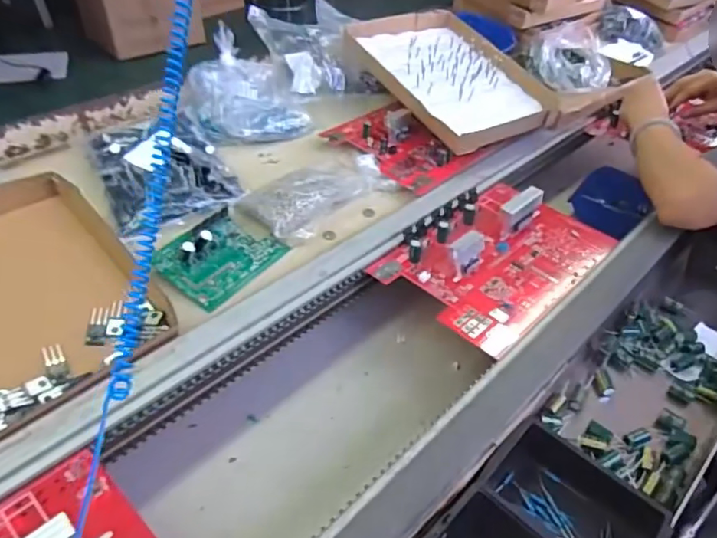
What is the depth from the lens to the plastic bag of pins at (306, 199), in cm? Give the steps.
Edge pixels: (257, 222), (374, 161)
Actual size across the view ≈ 17.8 cm
Size in pixels = √((374 - 257)² + (222 - 161)²) = 132 px
Focal length ≈ 560 px
Depth = focal length · actual size / size in pixels = 560 · 17.8 / 132 = 75.5 cm
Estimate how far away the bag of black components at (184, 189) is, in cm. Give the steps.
Edge pixels: (113, 219), (236, 177)
Actual size across the view ≈ 17.0 cm
Size in pixels = √((236 - 113)² + (219 - 177)²) = 130 px
Depth = focal length · actual size / size in pixels = 560 · 17.0 / 130 = 73.2 cm
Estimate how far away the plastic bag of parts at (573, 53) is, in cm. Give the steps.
Edge pixels: (525, 61), (609, 62)
Actual size across the view ≈ 17.0 cm
Size in pixels = √((609 - 525)² + (62 - 61)²) = 84 px
Depth = focal length · actual size / size in pixels = 560 · 17.0 / 84 = 113.3 cm
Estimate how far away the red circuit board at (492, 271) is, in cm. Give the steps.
Edge pixels: (367, 273), (616, 242)
Actual size across the view ≈ 32.0 cm
Size in pixels = √((616 - 367)² + (273 - 242)²) = 251 px
Depth = focal length · actual size / size in pixels = 560 · 32.0 / 251 = 71.4 cm
